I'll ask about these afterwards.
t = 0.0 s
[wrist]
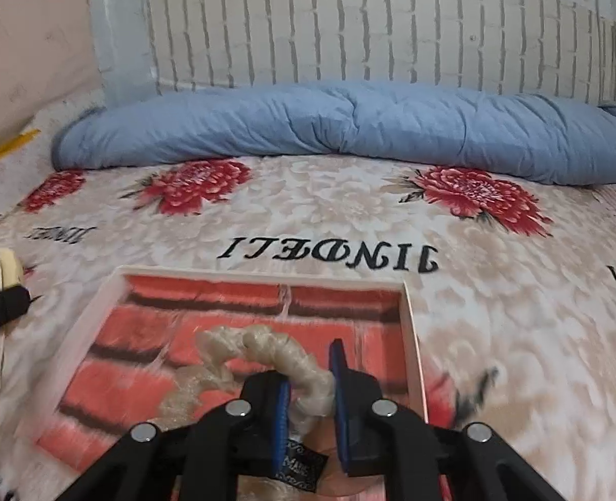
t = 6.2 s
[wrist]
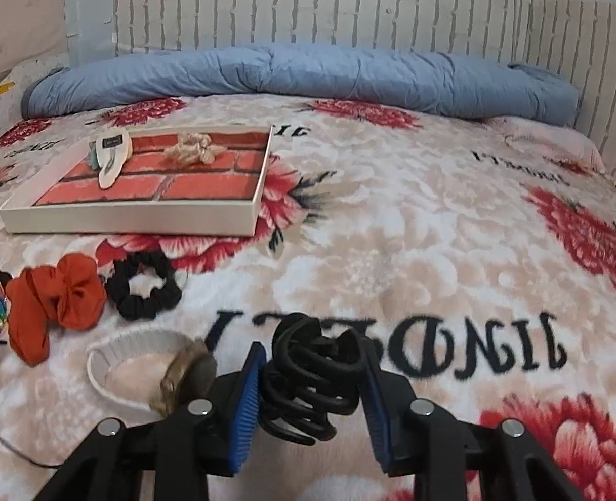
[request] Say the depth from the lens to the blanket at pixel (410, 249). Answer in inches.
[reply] 10.7 inches
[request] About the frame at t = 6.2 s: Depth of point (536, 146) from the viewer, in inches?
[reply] 26.2 inches
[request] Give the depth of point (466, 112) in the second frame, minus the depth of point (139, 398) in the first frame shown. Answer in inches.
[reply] 21.3 inches
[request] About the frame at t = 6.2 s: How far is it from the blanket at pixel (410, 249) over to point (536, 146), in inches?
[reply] 28.9 inches
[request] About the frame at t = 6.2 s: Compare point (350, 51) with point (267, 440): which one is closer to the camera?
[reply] point (267, 440)
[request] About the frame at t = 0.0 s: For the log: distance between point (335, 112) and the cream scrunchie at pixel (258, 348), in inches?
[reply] 25.5 inches
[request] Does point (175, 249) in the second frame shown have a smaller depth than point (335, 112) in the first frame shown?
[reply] yes
